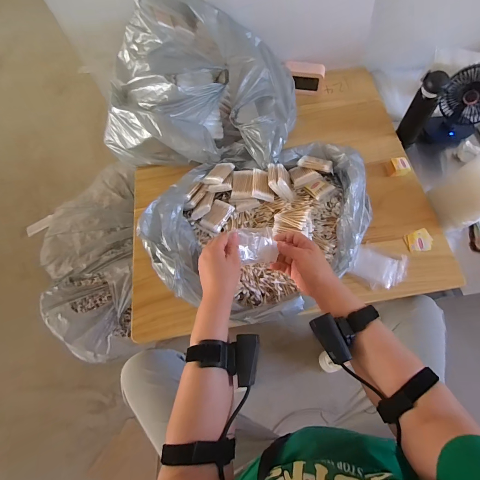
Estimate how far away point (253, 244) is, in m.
0.516
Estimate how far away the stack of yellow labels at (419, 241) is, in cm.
70.2
